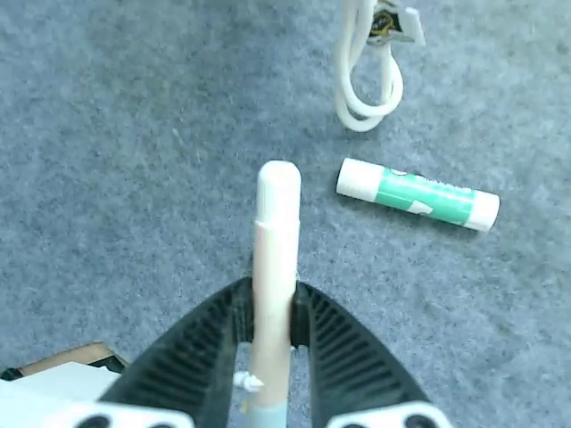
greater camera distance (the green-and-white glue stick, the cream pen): the green-and-white glue stick
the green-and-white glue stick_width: 20 mm
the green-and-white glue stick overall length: 83 mm
